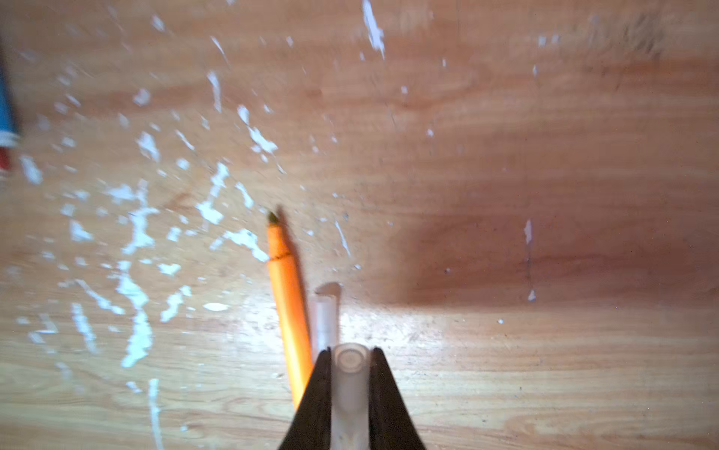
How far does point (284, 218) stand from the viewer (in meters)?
0.16

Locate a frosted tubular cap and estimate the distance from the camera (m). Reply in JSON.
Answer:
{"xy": [350, 389], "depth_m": 0.077}

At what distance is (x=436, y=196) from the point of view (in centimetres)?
14.5

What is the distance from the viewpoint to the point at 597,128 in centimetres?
13.2

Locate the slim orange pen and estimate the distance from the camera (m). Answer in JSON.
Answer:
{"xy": [287, 307], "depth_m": 0.146}

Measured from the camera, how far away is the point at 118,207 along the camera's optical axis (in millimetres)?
173

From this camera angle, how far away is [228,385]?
0.553 feet

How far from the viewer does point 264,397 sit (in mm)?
165

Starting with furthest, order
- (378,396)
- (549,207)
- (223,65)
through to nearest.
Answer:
(223,65) → (549,207) → (378,396)

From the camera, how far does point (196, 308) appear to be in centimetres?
16.9

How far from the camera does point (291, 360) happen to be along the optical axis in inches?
5.83

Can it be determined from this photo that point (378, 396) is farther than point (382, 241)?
No

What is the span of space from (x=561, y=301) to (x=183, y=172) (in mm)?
239

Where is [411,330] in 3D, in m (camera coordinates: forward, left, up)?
(0.150, -0.036, -0.063)

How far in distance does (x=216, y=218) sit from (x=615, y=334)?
0.24 metres

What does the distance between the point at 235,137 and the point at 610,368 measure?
0.25 metres

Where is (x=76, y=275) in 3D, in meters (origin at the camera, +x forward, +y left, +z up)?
(0.181, 0.197, -0.039)

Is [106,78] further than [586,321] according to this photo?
Yes

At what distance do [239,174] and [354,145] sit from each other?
75mm
